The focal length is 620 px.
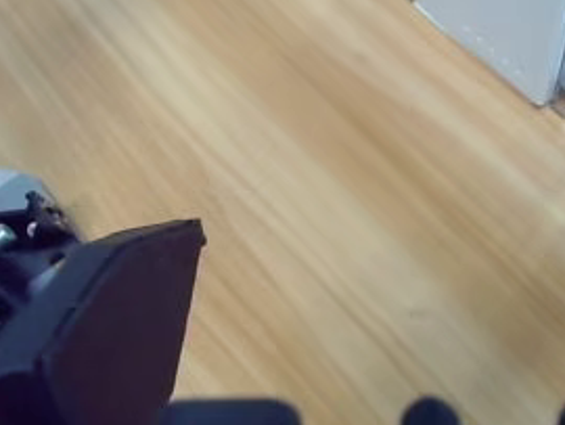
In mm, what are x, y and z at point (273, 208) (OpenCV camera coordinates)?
(-5, -2, 399)

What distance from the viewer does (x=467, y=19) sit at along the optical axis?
0.391 metres

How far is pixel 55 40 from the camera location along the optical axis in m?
0.496

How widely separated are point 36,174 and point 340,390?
0.246 metres

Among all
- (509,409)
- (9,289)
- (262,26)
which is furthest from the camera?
(262,26)

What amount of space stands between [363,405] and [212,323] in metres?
0.101

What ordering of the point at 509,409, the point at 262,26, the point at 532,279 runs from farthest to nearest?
1. the point at 262,26
2. the point at 532,279
3. the point at 509,409

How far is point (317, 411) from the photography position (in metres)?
0.340

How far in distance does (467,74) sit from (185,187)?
0.198m

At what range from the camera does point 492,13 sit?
363 mm

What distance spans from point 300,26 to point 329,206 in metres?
0.143

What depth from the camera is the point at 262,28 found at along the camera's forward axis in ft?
1.512

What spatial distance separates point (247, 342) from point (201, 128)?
0.150 meters

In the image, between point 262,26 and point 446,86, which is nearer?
point 446,86

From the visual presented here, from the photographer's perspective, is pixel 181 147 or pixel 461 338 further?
pixel 181 147

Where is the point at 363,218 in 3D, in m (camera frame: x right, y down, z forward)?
(0.049, 0.004, 0.382)

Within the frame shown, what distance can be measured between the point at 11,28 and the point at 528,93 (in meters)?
0.371

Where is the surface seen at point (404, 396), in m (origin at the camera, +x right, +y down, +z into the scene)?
(0.065, 0.101, 0.331)

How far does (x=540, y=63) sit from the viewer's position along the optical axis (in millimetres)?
352

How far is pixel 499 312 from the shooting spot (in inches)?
13.25

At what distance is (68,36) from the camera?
1.624 ft

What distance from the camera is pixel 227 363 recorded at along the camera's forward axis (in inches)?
14.35
